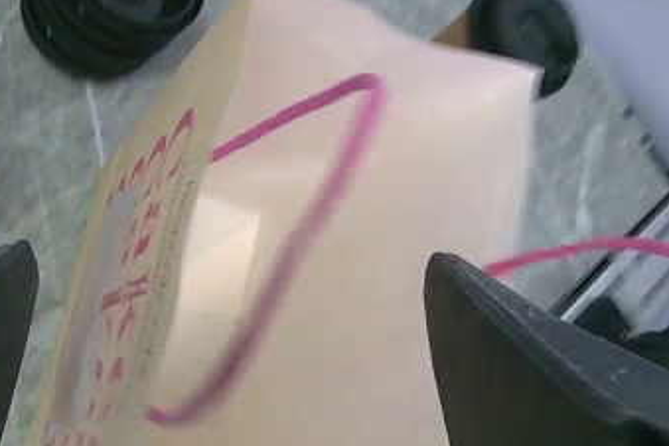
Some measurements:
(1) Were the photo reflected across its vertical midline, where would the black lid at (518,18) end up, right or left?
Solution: left
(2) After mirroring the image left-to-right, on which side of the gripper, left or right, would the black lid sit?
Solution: left
